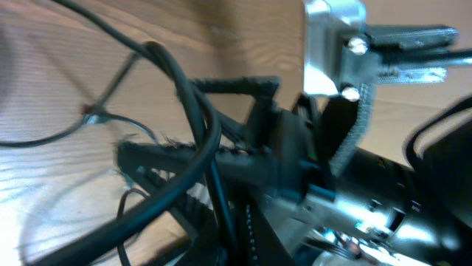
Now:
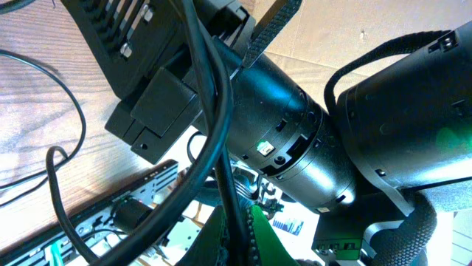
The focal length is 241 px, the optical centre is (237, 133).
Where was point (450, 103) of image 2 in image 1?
moved
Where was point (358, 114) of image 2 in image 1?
moved
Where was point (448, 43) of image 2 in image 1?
moved
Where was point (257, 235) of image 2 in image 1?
on the gripper
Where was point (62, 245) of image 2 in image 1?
out of view
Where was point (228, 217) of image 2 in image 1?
on the gripper
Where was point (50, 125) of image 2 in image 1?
hidden
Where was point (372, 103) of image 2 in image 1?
moved
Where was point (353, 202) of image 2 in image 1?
moved
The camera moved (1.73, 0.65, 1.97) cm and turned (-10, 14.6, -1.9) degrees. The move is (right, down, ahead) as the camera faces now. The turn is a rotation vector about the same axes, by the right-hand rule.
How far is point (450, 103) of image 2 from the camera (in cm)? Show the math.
In image 1: it moved, so can't triangulate
Depth by eye ≈ 9.0 cm
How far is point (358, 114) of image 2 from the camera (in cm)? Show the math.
In image 1: it moved, so can't triangulate
Depth by eye ≈ 11.8 cm
